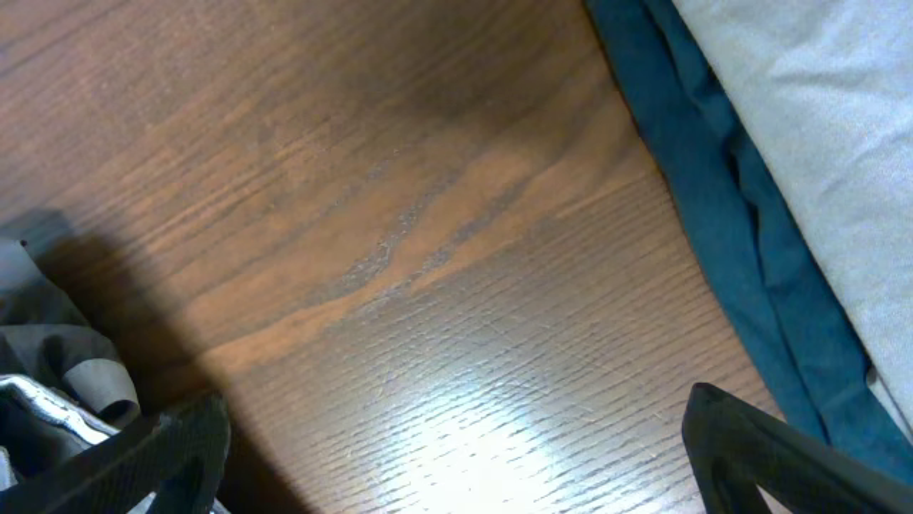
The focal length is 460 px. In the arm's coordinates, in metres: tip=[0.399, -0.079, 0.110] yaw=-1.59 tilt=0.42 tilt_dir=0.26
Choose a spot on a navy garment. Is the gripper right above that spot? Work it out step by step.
Navy garment: pixel (768, 284)
Spot straight below the gripper: (486, 324)
Error right in the image ≈ 0.119 m
Error up in the image ≈ 0.021 m
Image right, in the arm's axes = (cos(yaw), sin(yaw)) = (cos(-1.59), sin(-1.59)) = (-0.019, -1.000)
Image up, in the arm's axes = (-sin(yaw), cos(yaw)) = (1.000, -0.019)
Move = error right × image right + error up × image up = 0.119 × (-0.019, -1.000) + 0.021 × (1.000, -0.019) = (0.019, -0.119) m
Goal = tip + move = (0.399, -0.079) + (0.019, -0.119) = (0.418, -0.198) m
Distance to move = √(0.019² + (-0.119)²) = 0.121 m
Lined up (within 0.02 m)? 0.121 ≥ 0.02, so no
